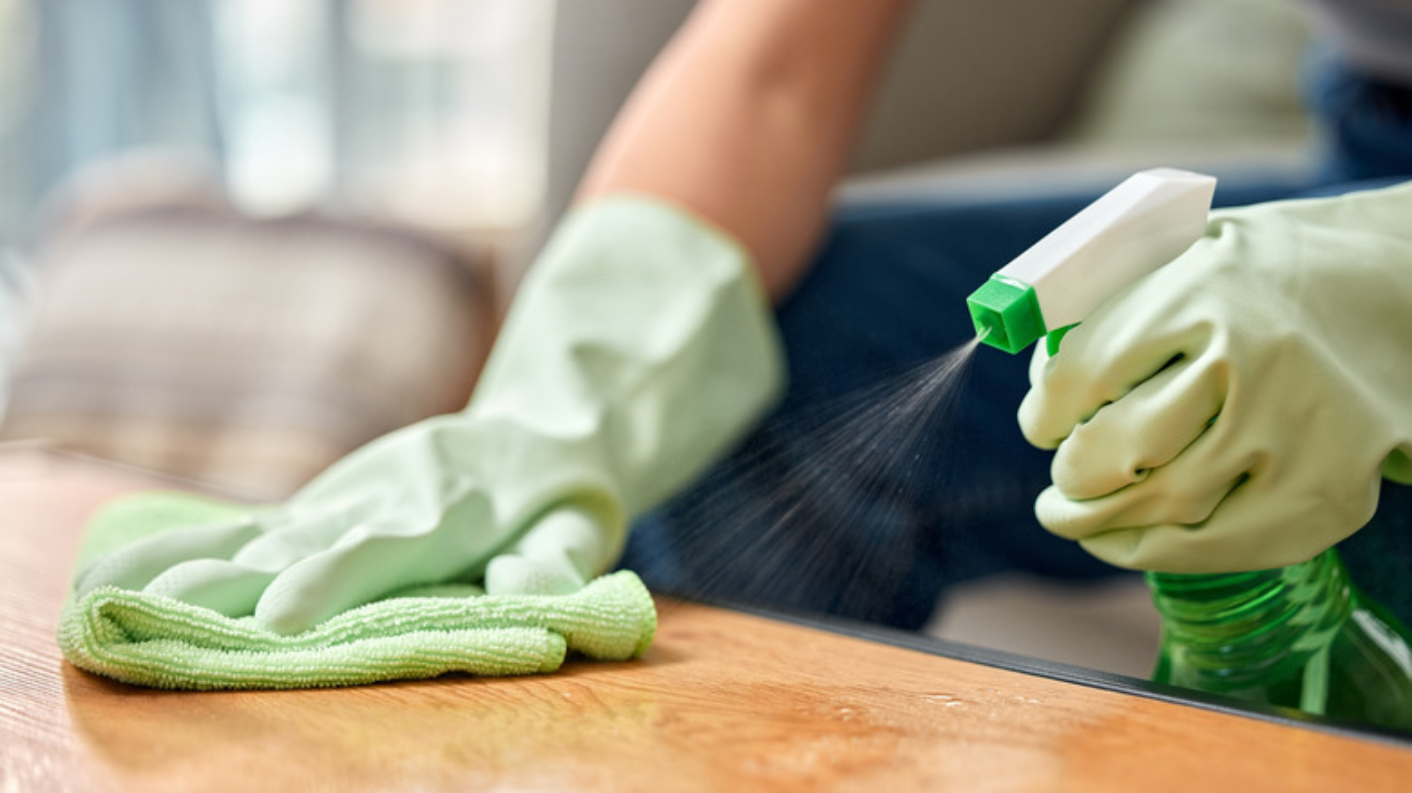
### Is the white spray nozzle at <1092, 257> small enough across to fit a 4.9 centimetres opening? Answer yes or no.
yes

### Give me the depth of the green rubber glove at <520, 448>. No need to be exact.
around 71 centimetres

